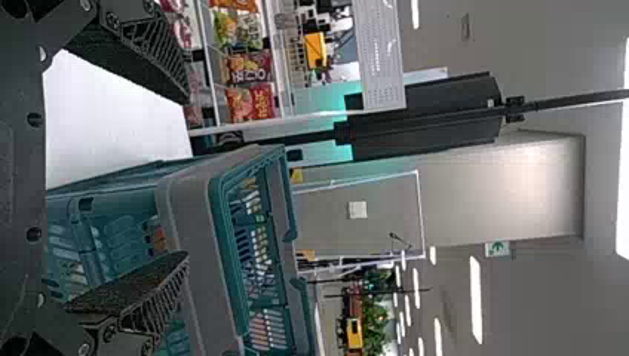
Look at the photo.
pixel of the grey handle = [203, 278]
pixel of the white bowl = Not found.
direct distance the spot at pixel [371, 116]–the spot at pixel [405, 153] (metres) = 0.28
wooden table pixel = Not in frame.
